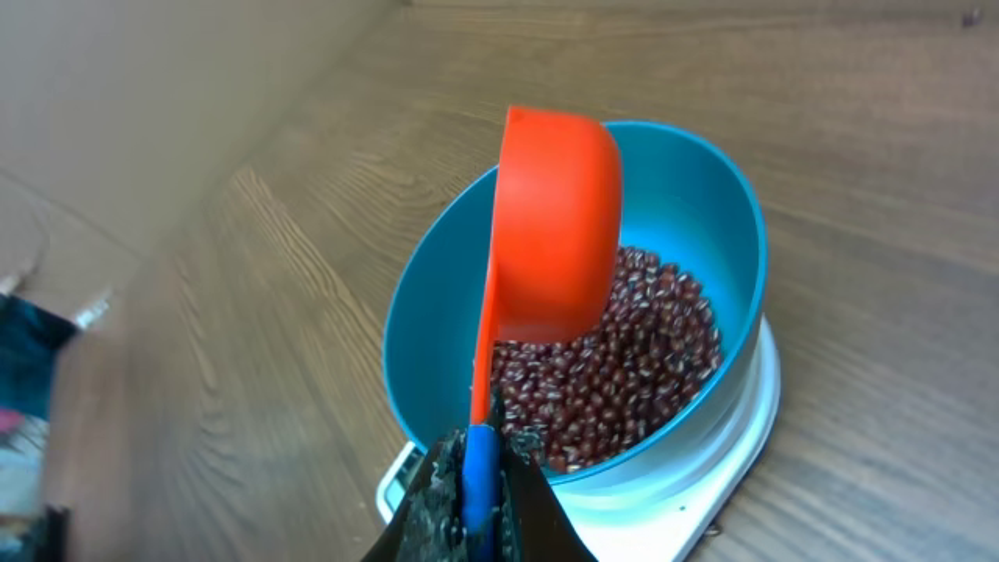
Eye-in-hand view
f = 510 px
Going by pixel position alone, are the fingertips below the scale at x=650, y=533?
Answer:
No.
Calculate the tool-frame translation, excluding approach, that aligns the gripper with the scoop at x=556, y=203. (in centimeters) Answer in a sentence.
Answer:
The alignment correction needed for the scoop at x=556, y=203 in the gripper's frame is 1.3 centimeters to the right and 4.0 centimeters up.
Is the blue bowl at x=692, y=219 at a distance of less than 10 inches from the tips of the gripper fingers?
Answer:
yes
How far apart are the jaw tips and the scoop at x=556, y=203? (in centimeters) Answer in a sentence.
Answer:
From the end effector fingertips to the scoop at x=556, y=203 it is 5.5 centimeters.
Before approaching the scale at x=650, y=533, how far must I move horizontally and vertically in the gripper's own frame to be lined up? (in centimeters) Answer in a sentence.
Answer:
To line the gripper up with the scale at x=650, y=533 in its own frame, it should move 6.4 centimeters to the right and 11.3 centimeters down.
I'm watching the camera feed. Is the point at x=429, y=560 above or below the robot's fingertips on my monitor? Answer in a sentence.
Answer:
In the picture, the point at x=429, y=560 is below the robot's fingertips.
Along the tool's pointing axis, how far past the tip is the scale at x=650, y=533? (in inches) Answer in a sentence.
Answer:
The gripper's remaining advance to be level with the scale at x=650, y=533 is 3.0 inches.
